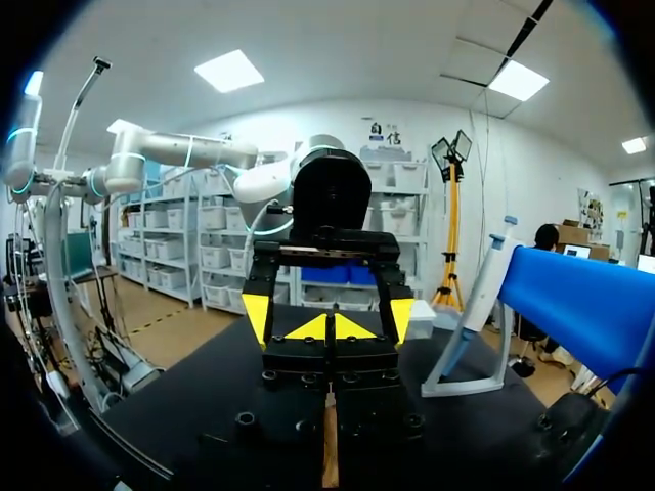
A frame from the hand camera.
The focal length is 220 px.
The depth at the pipette at (480, 292) is twenty centimetres.
Checking the point at (386, 95) against the point at (305, 74), the one with less depth is the point at (305, 74).
From where the picture was taken, the point at (332, 117) is about two hundred thirty-two centimetres away.
Between the point at (408, 202) and the point at (207, 188), the one that comes first in depth is the point at (408, 202).
The distance between the camera and the point at (424, 100) comes out to two hundred eleven centimetres.
The distance between the camera and the point at (433, 256) comes out to two hundred nineteen centimetres.
Straight-line distance, the pipette at (480, 292) to the point at (408, 202): one hundred fifty-five centimetres.
